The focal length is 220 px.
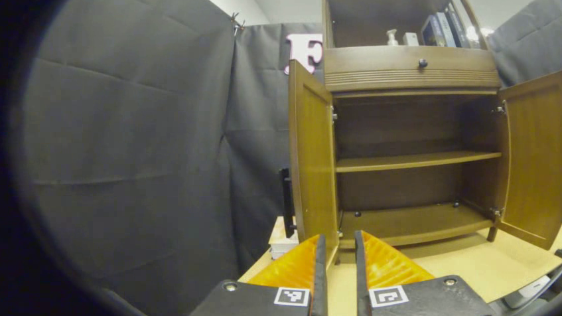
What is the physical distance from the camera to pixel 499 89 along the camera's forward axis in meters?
0.374

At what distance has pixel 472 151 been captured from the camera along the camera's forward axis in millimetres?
579

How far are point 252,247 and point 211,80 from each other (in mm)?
1202

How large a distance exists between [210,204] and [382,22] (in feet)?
4.749

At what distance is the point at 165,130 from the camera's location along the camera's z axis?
880 mm

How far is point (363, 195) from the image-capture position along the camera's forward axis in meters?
0.963

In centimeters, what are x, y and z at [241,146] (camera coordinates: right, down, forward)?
(-25.0, -7.6, 130.6)

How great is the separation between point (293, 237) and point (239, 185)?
68.3cm

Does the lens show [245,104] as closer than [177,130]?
No

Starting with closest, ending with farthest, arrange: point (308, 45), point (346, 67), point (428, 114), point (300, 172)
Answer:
point (300, 172) < point (346, 67) < point (428, 114) < point (308, 45)

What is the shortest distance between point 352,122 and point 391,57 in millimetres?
434

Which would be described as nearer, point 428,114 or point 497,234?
point 497,234

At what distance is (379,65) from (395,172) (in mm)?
594

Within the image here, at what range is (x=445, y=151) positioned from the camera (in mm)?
768

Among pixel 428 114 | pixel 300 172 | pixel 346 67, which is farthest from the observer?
pixel 428 114

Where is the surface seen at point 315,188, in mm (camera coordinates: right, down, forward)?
(71, 73, 442)

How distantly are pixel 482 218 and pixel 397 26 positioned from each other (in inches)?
45.88

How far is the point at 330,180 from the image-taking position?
57.1cm

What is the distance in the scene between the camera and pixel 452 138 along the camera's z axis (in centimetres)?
74.7

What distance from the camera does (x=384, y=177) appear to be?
0.914 meters

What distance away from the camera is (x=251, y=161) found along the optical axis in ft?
4.287

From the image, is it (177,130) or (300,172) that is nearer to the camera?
(300,172)

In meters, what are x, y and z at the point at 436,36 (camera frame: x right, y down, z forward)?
(0.630, -0.577, 0.571)
